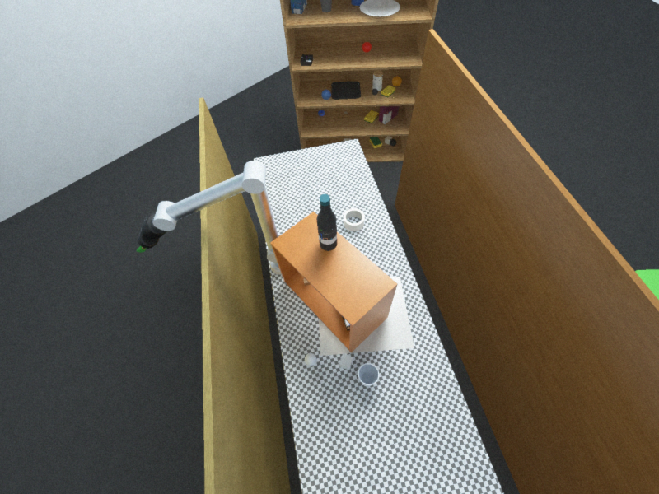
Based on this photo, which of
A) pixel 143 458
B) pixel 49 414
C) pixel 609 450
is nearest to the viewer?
pixel 609 450

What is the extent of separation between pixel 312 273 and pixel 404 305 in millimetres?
448

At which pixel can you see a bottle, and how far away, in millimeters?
(326, 225), 978 millimeters

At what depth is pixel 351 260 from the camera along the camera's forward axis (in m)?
1.073

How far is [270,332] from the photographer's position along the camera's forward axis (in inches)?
76.91

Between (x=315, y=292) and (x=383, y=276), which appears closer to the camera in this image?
(x=383, y=276)

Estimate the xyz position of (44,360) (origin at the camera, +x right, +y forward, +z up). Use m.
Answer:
(-1.661, 1.920, -0.659)

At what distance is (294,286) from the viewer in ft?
4.418

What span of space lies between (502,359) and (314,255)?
0.958 meters

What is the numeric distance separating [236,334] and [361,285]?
0.483 metres

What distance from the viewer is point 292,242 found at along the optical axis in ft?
3.677

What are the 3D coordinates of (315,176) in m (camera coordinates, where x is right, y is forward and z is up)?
(-0.070, 1.689, 0.361)

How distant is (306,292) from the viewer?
132.9 centimetres

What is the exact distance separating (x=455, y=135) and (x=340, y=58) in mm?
1122

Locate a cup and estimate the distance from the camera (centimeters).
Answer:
(368, 374), 115.8 centimeters

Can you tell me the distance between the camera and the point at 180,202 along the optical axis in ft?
3.330

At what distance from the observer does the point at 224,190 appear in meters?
0.968

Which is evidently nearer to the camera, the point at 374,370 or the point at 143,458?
the point at 374,370

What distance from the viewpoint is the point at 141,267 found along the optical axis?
7.321 ft
